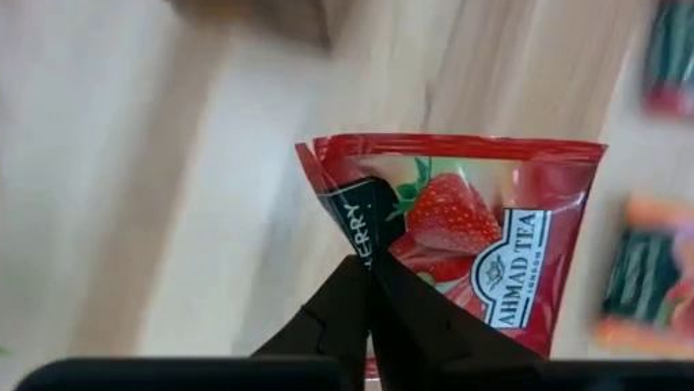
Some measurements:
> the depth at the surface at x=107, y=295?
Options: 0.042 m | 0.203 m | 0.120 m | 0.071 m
0.203 m
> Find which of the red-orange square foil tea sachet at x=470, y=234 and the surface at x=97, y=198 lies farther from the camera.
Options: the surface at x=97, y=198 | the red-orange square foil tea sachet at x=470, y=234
the surface at x=97, y=198
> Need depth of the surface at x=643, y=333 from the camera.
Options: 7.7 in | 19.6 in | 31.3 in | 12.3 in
7.7 in
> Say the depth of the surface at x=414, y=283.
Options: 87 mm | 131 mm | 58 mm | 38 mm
87 mm
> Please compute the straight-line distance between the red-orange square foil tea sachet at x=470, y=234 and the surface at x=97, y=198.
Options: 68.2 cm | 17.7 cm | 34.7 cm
17.7 cm
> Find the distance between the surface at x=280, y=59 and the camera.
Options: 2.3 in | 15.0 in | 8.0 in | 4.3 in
8.0 in
